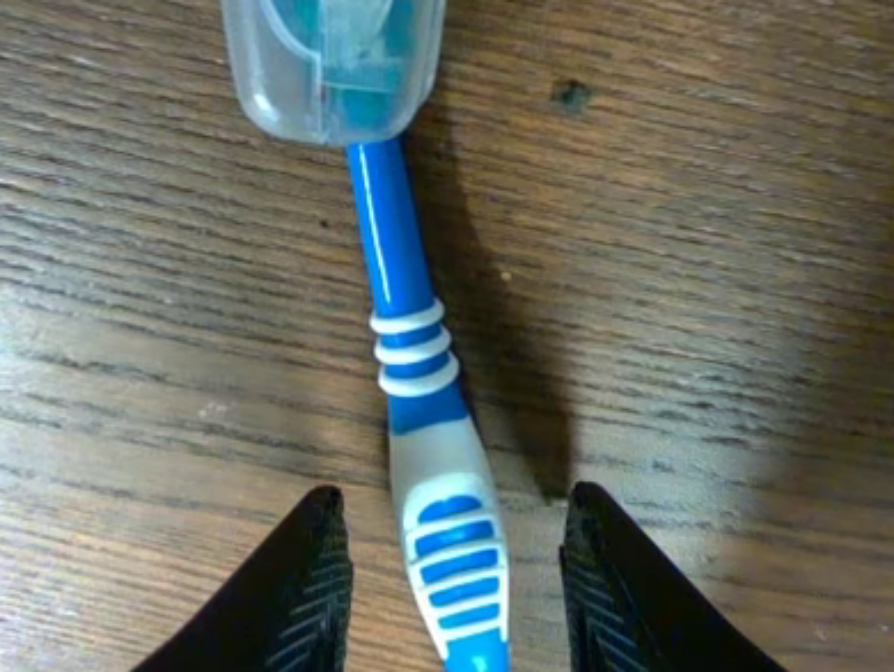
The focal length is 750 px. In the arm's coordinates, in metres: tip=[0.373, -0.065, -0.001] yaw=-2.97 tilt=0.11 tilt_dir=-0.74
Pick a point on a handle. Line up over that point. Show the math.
Handle: pixel (459, 569)
Where the gripper would land: (455, 524)
Error right in the picture ≈ 0.001 m
Error up in the picture ≈ -0.003 m
Picture right, in the arm's axes = (cos(yaw), sin(yaw)) = (cos(-2.97), sin(-2.97)) = (-0.985, -0.171)
Picture up, in the arm's axes = (-sin(yaw), cos(yaw)) = (0.171, -0.985)
Move = error right * picture right + error up * picture up = 0.001 * (-0.985, -0.171) + (-0.003) * (0.171, -0.985) = (-0.001, 0.003) m
Goal = tip + move = (0.373, -0.065) + (-0.001, 0.003) = (0.372, -0.062) m
Distance to move = sqrt((-0.001)^2 + 0.003^2) = 0.003 m
Already lined up (within 0.02 m)? 0.003 < 0.02, so yes
